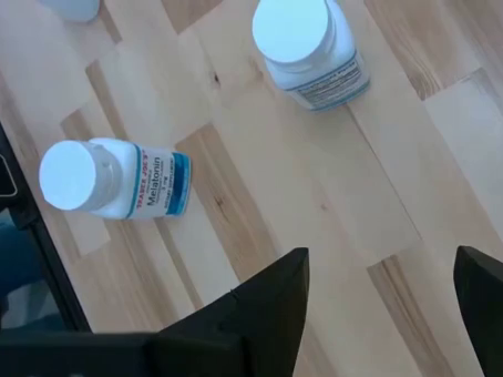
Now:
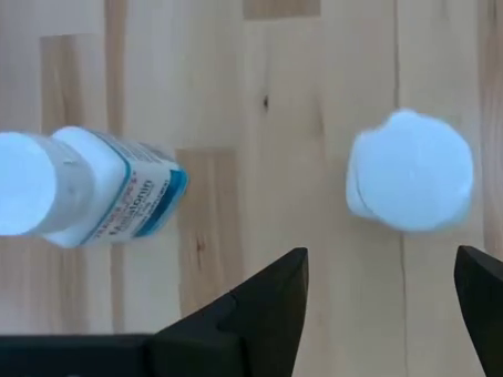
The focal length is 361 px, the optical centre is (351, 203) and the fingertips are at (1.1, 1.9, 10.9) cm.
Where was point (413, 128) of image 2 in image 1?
out of view
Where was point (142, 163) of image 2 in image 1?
[148, 147]
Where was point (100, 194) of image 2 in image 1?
[126, 169]
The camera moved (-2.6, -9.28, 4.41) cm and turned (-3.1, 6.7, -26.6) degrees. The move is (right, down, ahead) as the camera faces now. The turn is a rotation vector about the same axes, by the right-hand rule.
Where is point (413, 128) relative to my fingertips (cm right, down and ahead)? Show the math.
Match in image 1: out of view, so can't triangulate
Depth ≈ 12.0 cm
Right of the camera = (x - centre x) · depth / focal length = (413 - 351) · 12.0 / 361 = 2.1 cm
Down from the camera = (y - centre y) · depth / focal length = (128 - 203) · 12.0 / 361 = -2.5 cm
Offset = (right, down, depth) - fingertips = (2.1, -2.5, 12.0) - (1.1, 1.9, 10.9) = (1.0, -4.4, 1.1) cm
Would closing now pinch that exact spot? no
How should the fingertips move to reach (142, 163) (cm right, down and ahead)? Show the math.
Match in image 1: (148, 147)
Lens distortion: small
With the camera's turn undone = (148, 147) rotated by (3.1, -6.7, 26.6) degrees = (143, 19)
Parallax in y = 19 - 163 = -144 px
Pixels from centre = 19 - 203 = -184 px
Depth = (focal length · move down - pixels from centre · move ahead) / parallax = (361 · (-9.28) - (-184) · 4.41) / (-144) = (-3350.08 - (-811.44)) / (-144) = -2538.64 / (-144) = 17.6 cm
Right of the camera = (x - centre x) · depth / focal length = (142 - 351) · 17.6 / 361 = -10.2 cm
Down from the camera = (y - centre y) · depth / focal length = (163 - 203) · 17.6 / 361 = -2.0 cm
Offset = (right, down, depth) - fingertips = (-10.2, -2.0, 17.6) - (1.1, 1.9, 10.9) = (-11.3, -3.9, 6.7) cm
Would closing now pinch that exact spot? no
